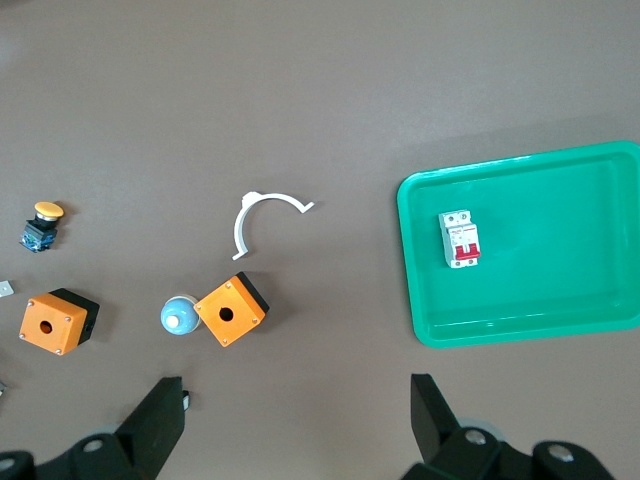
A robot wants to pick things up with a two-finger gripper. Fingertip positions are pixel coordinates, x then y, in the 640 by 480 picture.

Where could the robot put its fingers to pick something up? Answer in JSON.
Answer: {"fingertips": [[438, 242], [480, 235]]}

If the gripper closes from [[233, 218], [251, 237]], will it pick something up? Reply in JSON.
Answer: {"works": true}

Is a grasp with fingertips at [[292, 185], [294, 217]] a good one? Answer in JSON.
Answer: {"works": false, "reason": "off_balance"}

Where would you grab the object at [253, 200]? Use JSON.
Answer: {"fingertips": [[244, 189], [259, 211]]}

